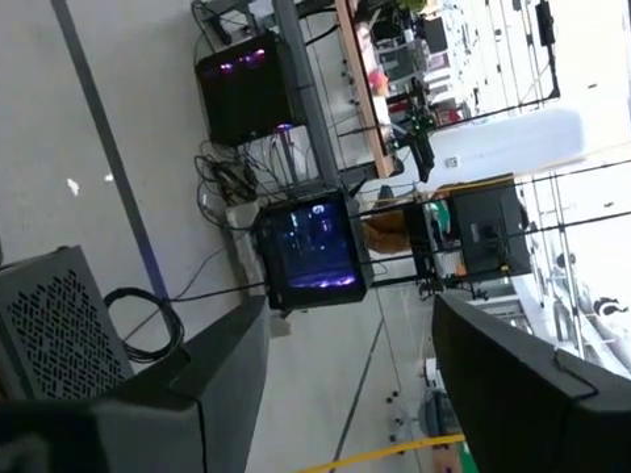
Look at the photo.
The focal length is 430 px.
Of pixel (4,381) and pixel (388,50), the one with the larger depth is pixel (388,50).
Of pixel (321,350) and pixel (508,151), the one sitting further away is pixel (508,151).
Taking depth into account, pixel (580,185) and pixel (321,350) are 2.58 m apart.
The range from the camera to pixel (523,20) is 3.38 m.
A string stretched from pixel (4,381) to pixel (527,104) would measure 3.89 m.
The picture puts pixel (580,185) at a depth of 3.59 m.
